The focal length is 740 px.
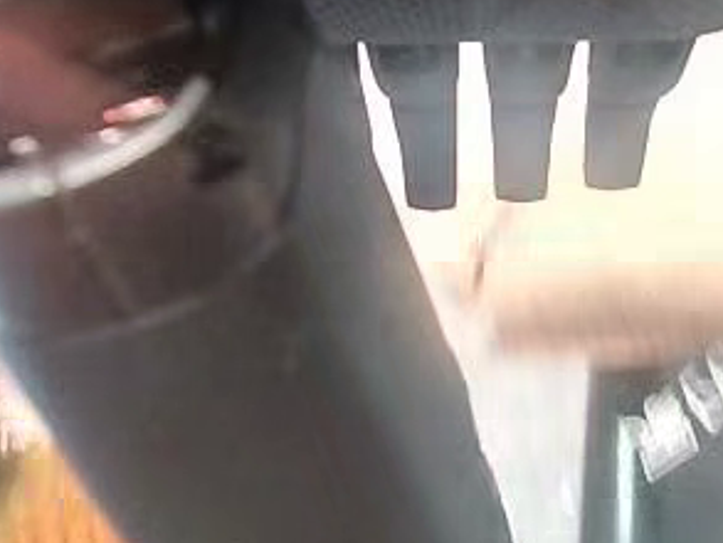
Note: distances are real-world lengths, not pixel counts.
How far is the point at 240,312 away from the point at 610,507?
270 mm

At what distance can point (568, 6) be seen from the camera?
0.07m

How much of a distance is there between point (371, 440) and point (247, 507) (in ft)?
0.05

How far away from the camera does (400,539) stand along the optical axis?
0.296 feet

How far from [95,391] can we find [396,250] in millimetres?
31

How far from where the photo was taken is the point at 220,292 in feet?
0.22

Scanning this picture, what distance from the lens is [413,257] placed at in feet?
0.27

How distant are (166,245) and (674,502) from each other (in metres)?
0.28

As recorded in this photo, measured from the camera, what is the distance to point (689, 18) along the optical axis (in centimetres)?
6.7

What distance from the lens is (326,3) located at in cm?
6.9

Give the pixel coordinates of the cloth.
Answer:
(647,280)

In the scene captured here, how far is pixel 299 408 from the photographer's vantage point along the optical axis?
76 millimetres

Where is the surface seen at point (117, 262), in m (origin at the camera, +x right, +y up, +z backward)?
(-0.020, 0.001, -0.063)

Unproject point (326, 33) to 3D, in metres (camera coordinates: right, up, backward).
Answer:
(-0.004, 0.025, -0.077)

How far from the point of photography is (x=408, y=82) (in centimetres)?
10.8
